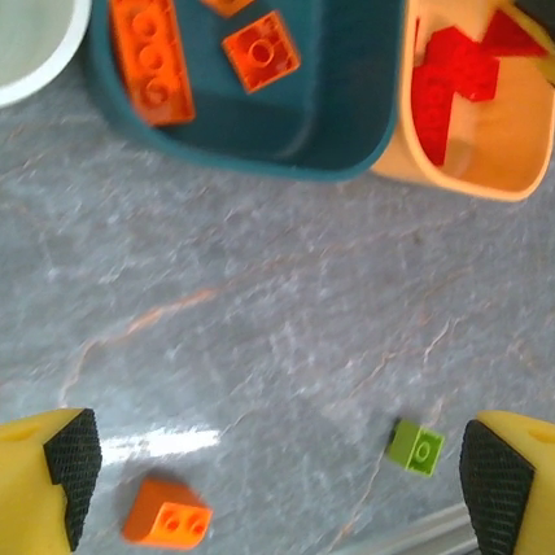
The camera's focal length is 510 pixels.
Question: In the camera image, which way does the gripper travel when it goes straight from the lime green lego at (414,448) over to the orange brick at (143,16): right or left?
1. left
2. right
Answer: 1

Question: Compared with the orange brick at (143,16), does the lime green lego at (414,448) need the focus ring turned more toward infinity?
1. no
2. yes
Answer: 2

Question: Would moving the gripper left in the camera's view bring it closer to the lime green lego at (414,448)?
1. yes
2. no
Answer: 2

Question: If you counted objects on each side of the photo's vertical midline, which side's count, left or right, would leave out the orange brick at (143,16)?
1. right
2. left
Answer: 1

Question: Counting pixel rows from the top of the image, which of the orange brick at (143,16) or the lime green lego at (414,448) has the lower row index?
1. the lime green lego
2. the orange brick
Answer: 2

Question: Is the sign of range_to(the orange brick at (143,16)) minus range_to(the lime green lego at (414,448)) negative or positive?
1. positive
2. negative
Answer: 2

